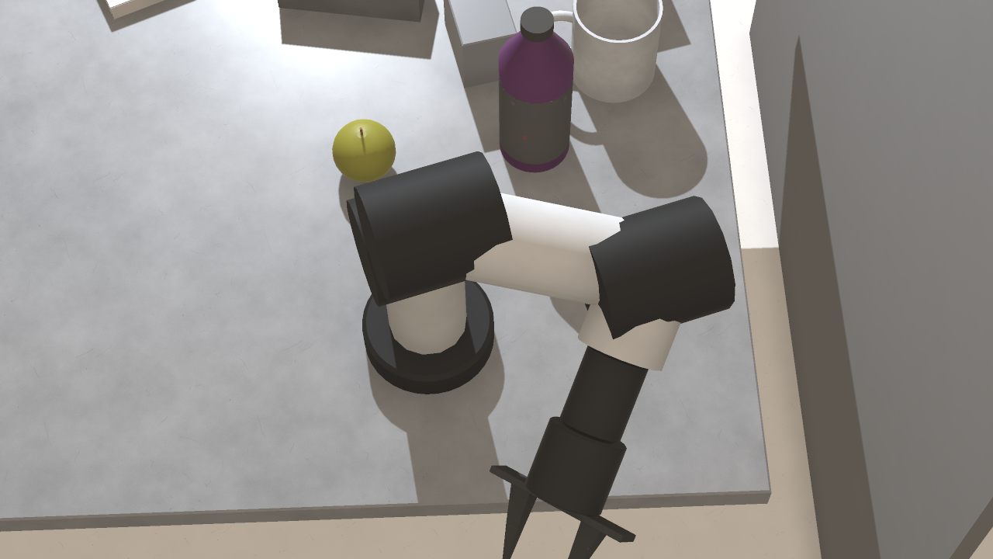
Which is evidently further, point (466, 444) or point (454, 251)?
point (466, 444)

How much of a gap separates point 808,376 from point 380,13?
87.9 centimetres

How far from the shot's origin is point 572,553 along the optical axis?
4.184 feet

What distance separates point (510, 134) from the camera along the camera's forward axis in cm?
156.8

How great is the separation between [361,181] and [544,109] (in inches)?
7.75

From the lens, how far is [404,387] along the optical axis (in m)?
1.49

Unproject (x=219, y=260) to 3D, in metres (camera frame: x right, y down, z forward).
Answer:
(-0.264, -0.018, 1.564)

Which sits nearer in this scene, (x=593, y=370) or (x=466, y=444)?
(x=593, y=370)

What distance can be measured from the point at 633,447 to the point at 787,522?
82.9 centimetres

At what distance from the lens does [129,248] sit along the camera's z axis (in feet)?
5.16

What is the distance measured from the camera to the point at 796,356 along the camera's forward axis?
7.647ft

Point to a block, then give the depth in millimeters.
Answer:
(478, 36), 1601 millimeters

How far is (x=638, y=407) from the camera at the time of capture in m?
1.49

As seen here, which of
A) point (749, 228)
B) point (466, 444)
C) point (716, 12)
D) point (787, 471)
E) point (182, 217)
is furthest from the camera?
point (716, 12)

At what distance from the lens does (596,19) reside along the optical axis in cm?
166.0

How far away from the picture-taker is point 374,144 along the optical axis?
1563mm

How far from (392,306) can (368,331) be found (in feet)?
0.24

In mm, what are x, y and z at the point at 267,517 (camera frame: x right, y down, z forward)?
(-204, 212, 1457)
